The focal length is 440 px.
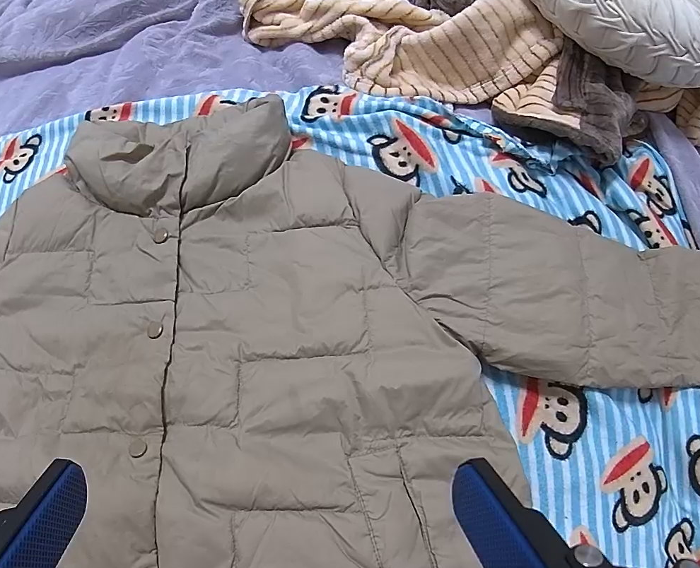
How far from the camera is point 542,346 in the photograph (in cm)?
32.3

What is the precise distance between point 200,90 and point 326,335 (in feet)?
1.297

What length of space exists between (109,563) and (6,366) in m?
0.202

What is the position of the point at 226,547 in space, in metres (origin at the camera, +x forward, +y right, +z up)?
(0.236, -0.075, -0.171)

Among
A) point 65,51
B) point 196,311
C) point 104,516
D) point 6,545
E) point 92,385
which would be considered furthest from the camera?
point 65,51

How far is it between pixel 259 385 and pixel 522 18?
0.550 meters

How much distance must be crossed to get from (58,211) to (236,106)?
0.223 metres

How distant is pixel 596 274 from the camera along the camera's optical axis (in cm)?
36.4

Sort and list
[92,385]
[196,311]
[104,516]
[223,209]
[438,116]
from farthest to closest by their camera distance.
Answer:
[438,116] > [223,209] > [196,311] > [92,385] > [104,516]

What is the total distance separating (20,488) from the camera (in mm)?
224

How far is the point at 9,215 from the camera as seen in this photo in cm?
35.8

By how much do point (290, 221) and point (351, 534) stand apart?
26.5 cm

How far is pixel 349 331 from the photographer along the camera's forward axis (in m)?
0.334

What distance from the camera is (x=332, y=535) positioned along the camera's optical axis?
0.819 feet

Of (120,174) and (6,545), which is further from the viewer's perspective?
(120,174)

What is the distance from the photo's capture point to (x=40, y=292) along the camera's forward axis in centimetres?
32.9

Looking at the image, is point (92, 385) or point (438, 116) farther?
point (438, 116)

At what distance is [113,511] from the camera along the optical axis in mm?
230

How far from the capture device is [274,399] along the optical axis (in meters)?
0.301

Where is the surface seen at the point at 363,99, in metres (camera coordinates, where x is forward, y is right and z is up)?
(0.479, 0.022, 0.217)

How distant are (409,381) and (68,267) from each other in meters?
0.321

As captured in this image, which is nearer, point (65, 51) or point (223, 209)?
point (223, 209)

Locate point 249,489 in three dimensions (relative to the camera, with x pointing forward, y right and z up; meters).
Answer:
(0.258, -0.063, -0.135)
